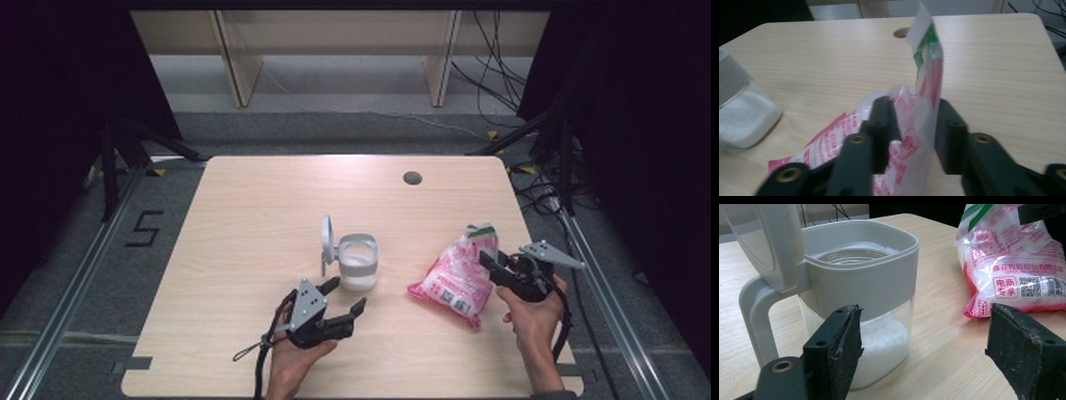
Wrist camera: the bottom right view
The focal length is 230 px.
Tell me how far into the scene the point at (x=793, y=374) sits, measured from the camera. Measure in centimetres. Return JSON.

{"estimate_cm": 6.4}

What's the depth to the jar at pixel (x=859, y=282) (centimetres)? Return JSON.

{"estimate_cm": 12.0}

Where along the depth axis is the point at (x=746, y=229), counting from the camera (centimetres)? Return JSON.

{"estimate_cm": 10.0}

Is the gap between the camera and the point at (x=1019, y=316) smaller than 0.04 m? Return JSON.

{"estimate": false}

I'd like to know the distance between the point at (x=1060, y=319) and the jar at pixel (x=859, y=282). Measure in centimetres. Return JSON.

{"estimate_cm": 25.7}

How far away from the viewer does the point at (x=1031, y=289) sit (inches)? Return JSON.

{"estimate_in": 9.2}

